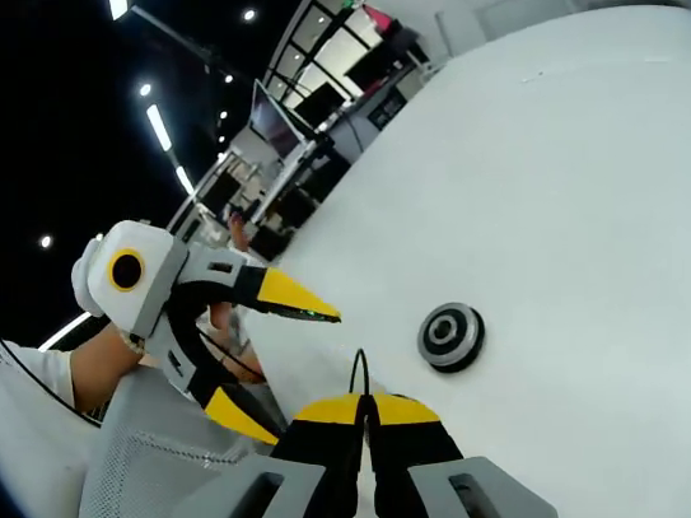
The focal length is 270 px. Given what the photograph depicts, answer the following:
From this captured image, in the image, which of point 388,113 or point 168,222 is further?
point 168,222

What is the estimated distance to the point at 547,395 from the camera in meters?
0.10

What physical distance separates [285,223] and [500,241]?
3.81m

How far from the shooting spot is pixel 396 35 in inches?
67.15

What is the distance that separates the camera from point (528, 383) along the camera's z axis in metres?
0.11

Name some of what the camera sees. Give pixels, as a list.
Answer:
- ring (360, 373)

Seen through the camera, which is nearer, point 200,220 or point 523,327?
point 523,327

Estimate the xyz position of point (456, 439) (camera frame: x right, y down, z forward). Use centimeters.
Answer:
(6.0, 10.3, 11.8)

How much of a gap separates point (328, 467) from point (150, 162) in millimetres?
4441

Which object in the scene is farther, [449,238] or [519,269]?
[449,238]

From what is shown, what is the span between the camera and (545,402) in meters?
0.09

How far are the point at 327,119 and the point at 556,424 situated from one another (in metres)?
2.88

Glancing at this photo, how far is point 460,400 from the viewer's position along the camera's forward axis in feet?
0.44

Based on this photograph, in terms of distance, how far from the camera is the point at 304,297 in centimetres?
13.7

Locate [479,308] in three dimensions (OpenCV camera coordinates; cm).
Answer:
(9.0, 3.4, 16.4)

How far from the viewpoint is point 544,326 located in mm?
120

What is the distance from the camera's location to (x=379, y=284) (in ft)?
0.88

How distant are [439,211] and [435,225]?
0.02 metres
